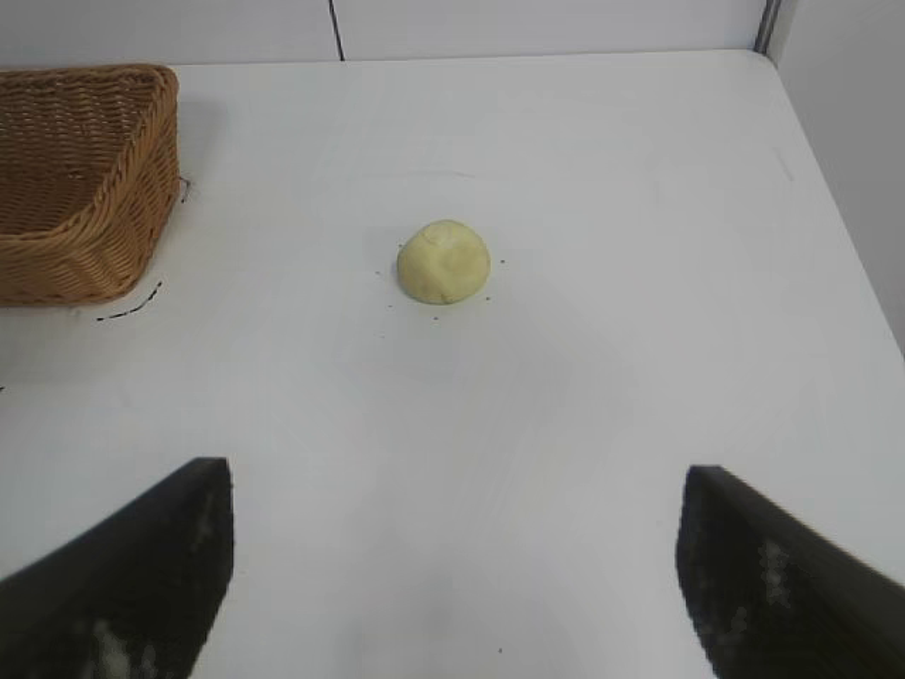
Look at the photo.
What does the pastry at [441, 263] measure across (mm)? About 64 mm
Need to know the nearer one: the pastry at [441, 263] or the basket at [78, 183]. The pastry
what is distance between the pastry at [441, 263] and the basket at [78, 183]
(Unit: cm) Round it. About 32 cm
